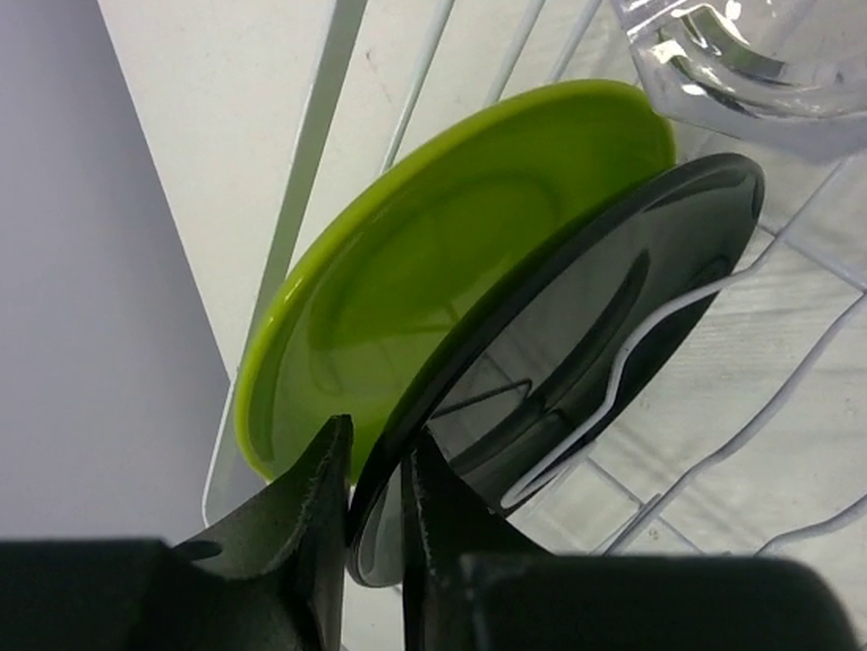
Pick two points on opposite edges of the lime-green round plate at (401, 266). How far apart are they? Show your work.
Physical span ~ 12.1 cm
Edge pixels: (241, 449), (615, 83)
Span in the image = sqrt((615 - 241)**2 + (449 - 83)**2) = 523 px
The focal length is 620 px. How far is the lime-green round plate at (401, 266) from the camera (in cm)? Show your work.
Depth = focal length * physical span / span in the image = 620 * 12.1 / 523 = 14.3 cm
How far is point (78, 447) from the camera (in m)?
0.37
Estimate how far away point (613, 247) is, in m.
0.13
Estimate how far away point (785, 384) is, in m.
0.20
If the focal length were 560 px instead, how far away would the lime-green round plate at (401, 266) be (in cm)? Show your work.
Depth = focal length * physical span / span in the image = 560 * 12.1 / 523 = 13.0 cm
